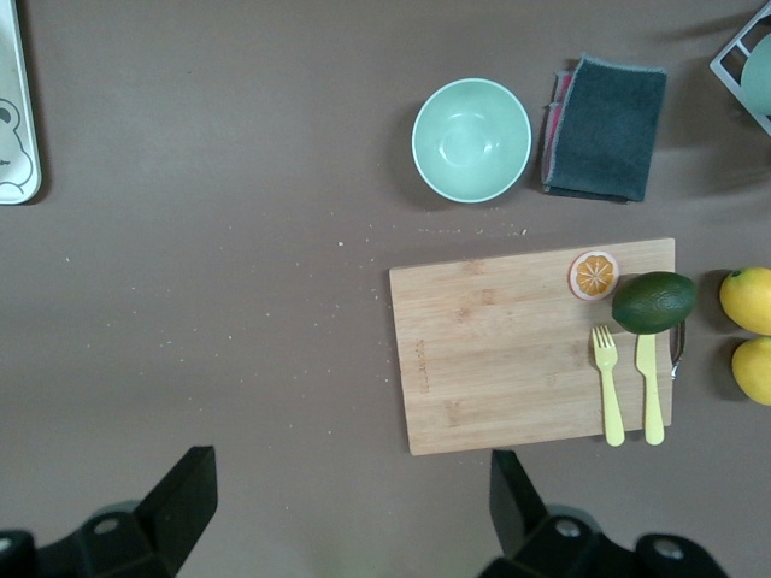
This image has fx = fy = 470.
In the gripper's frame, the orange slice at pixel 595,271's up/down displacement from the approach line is 4 cm up.
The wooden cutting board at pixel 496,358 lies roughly 41 cm from the fingertips.
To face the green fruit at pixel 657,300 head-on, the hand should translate 29 cm right and 1 cm up.
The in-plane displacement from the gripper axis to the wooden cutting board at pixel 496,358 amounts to 14 cm right and 7 cm down.
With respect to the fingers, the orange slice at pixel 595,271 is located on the right.
